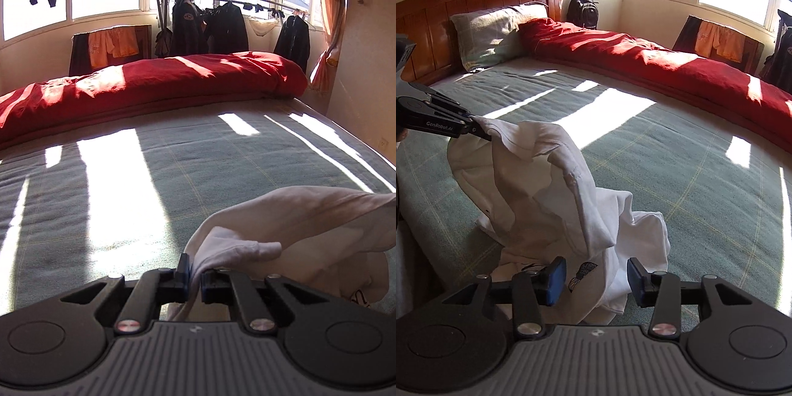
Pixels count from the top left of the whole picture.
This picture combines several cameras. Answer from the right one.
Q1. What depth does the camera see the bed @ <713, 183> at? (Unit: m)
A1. Roughly 0.424 m

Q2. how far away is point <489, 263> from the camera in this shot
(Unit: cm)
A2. Roughly 28.5 cm

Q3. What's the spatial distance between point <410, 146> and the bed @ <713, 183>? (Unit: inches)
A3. Roughly 30.0 in

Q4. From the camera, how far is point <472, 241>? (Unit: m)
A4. Roughly 0.304 m

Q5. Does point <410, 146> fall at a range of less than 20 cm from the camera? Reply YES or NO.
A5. NO

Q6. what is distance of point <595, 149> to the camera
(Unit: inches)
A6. Roughly 18.5 in

